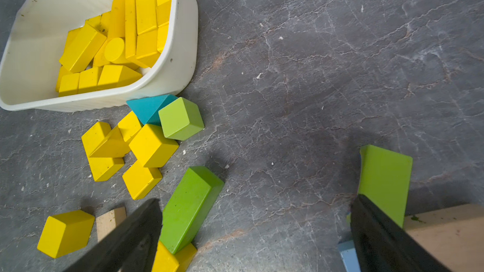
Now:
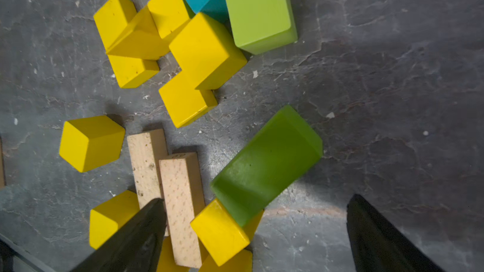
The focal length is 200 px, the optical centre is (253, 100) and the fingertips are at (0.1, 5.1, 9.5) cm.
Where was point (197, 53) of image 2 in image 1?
[145, 145]
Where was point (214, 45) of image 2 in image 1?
[154, 139]
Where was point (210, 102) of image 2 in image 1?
[156, 175]
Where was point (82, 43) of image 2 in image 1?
[68, 157]
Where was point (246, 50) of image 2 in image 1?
[175, 138]
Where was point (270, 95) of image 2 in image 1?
[194, 163]
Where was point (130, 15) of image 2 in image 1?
[107, 131]
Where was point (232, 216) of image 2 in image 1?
[165, 248]
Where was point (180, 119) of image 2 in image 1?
[136, 192]
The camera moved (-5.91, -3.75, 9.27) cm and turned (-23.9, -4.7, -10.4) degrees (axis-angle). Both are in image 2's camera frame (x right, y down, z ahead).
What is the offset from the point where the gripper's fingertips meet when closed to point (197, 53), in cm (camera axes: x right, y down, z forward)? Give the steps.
Same point in image 1: (145, 145)
Lens distortion: small
Without the rotation = (145, 145) rotated by (23.9, 4.7, 10.4) degrees = (166, 42)
Disparity in x = 166 − 197 = -31 px
Pixels from centre = 166 − 253 = -87 px
Depth = (focal length × move right − pixels from centre × move ahead) / disparity = (200 × (-5.91) − (-87) × 9.27) / (-31) = (-1182 − (-806.49)) / (-31) = -375.51 / (-31) = 12.1 cm
Right of the camera ≈ -3.3 cm
Down from the camera ≈ -2.7 cm
Offset = (right, down, depth) − fingertips = (-3.3, -2.7, 12.1) − (0.1, 5.1, 9.5) = (-3.4, -7.8, 2.6) cm
Between the fingers? no
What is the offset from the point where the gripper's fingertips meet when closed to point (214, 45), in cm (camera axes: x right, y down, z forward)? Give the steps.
Same point in image 1: (154, 139)
Lens distortion: small
Without the rotation = (154, 139) rotated by (23.9, 4.7, 10.4) degrees = (174, 38)
Disparity in x = 174 − 214 = -40 px
Pixels from centre = 174 − 253 = -79 px
Depth = (focal length × move right − pixels from centre × move ahead) / disparity = (200 × (-5.91) − (-79) × 9.27) / (-40) = (-1182 − (-732.33)) / (-40) = -449.67 / (-40) = 11.2 cm
Right of the camera ≈ -2.1 cm
Down from the camera ≈ -2.9 cm
Offset = (right, down, depth) − fingertips = (-2.1, -2.9, 11.2) − (0.1, 5.1, 9.5) = (-2.2, -8.0, 1.7) cm
Between the fingers? no
